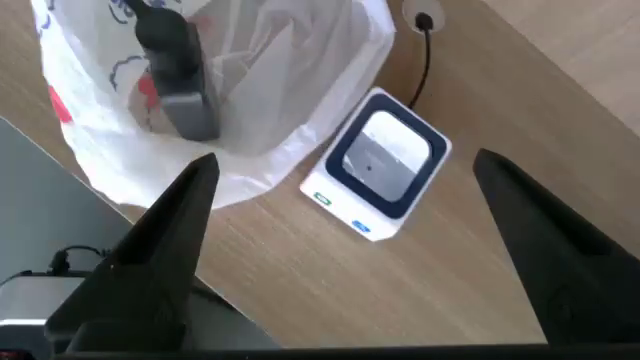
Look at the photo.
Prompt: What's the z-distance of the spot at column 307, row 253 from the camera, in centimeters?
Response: 31.4 centimeters

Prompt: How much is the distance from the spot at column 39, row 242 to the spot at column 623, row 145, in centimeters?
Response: 129.3 centimeters

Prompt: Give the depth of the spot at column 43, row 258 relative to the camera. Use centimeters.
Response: 89.5 centimeters

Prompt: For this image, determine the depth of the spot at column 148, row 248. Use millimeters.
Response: 80 millimeters

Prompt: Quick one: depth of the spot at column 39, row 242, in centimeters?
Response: 90.0 centimeters

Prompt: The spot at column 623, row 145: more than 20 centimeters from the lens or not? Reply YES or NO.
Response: YES

